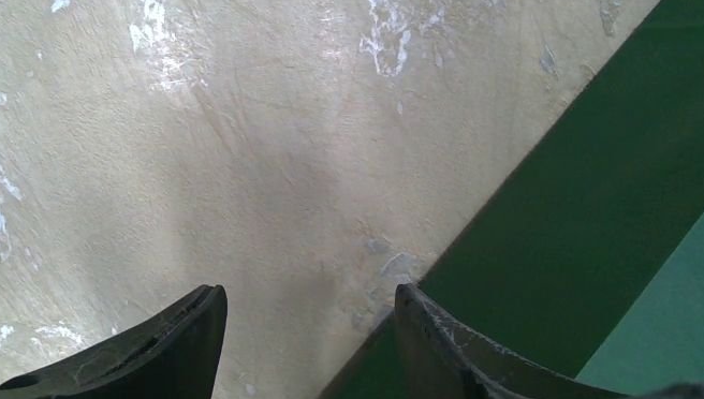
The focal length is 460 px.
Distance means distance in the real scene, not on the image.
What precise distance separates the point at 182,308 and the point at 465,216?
13.1cm

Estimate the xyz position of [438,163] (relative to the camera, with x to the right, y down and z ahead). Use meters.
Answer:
(0.036, -0.015, 0.197)

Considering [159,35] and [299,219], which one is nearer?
[159,35]

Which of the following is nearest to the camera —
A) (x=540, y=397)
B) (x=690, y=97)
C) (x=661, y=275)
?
(x=540, y=397)

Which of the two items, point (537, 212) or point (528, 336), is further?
point (537, 212)

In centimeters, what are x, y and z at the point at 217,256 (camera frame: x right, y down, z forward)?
(-5.2, 2.2, 17.5)

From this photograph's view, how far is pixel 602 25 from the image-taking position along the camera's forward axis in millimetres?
209

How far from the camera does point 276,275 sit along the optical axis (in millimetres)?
183

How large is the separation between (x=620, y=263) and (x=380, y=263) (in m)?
0.088

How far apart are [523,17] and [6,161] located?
202 millimetres

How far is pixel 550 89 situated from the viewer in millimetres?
207

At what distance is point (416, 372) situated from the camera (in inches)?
4.37

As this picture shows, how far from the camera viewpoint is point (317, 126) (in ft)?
0.585

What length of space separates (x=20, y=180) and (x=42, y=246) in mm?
24

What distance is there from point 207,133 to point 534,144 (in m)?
0.140

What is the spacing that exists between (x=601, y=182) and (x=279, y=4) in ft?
0.434

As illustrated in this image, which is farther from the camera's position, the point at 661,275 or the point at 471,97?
the point at 471,97

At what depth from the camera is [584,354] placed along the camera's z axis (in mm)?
134

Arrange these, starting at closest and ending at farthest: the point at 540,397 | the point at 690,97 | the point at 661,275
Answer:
the point at 540,397 < the point at 661,275 < the point at 690,97

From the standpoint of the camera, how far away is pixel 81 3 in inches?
5.80

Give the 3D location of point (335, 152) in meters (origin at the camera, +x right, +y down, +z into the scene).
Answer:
(-0.007, -0.018, 0.182)

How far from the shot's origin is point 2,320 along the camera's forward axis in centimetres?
15.5

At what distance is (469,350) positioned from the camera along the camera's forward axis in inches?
3.54
